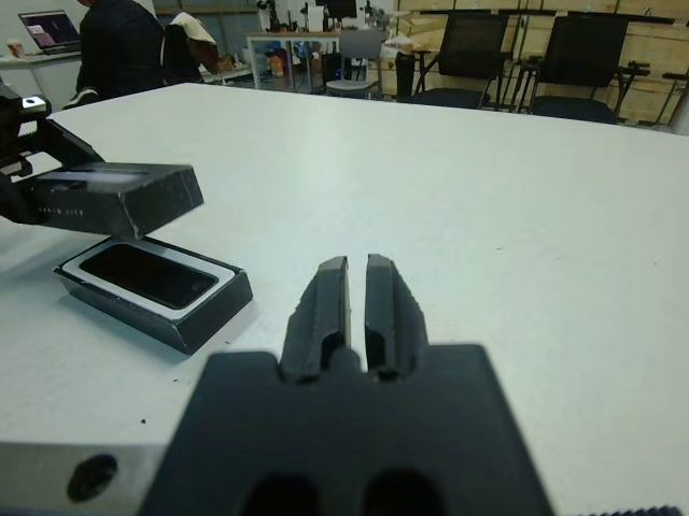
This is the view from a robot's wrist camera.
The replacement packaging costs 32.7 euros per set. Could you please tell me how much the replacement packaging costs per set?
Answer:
The replacement packaging costs 32.7 euros per set.
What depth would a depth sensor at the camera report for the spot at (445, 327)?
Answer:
0.176 m.
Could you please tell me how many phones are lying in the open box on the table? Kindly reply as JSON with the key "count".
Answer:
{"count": 1}
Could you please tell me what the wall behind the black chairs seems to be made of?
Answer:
The wall behind the black chairs seems to be made of wood.
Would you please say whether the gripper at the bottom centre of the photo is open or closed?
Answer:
Almost fully closed
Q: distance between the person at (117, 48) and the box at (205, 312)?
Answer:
1.892 m.
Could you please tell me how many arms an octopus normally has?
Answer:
Eight arms
